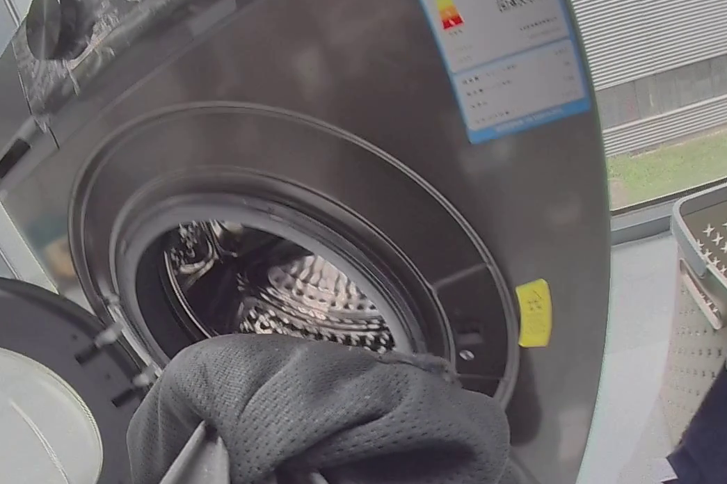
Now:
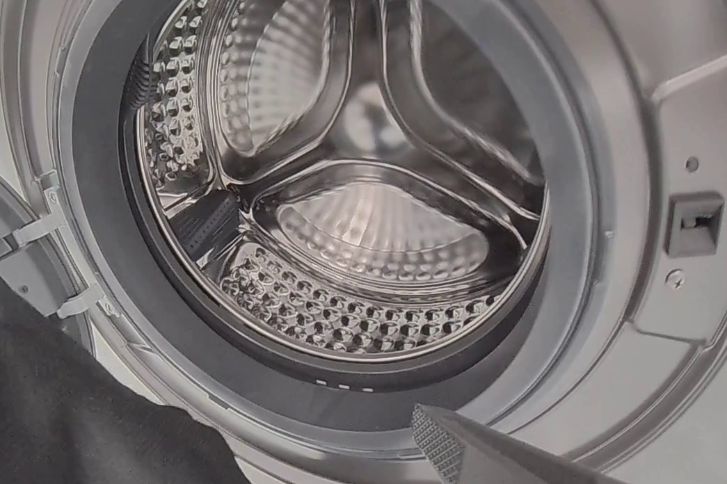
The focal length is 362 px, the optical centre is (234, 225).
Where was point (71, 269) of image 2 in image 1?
[134, 356]
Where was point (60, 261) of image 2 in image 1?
[126, 352]
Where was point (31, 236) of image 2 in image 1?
[106, 340]
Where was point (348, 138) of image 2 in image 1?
hidden
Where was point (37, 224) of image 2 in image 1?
[108, 331]
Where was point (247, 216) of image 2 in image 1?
[244, 280]
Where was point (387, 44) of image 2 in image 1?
hidden
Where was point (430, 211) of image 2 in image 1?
hidden
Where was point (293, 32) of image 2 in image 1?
hidden
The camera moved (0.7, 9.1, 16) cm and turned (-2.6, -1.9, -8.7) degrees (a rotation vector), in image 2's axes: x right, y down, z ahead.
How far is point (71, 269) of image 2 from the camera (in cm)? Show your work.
In image 1: (134, 356)
Lens distortion: too large to triangulate
Estimated depth ≈ 31.5 cm
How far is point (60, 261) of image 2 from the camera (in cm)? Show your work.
In image 1: (126, 352)
Lens distortion: too large to triangulate
Estimated depth ≈ 30.7 cm
